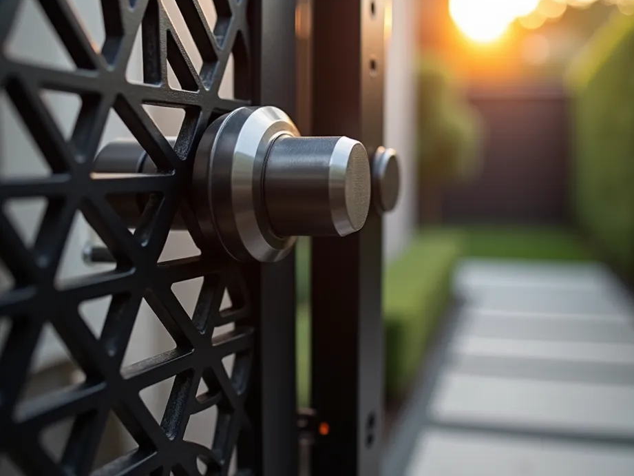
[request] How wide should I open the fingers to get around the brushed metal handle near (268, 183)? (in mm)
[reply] 56 mm
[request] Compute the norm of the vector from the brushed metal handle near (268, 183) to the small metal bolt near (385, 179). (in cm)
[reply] 7.8 cm
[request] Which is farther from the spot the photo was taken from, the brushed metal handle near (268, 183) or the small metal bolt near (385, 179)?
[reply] the small metal bolt
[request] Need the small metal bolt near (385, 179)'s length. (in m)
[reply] 0.027 m
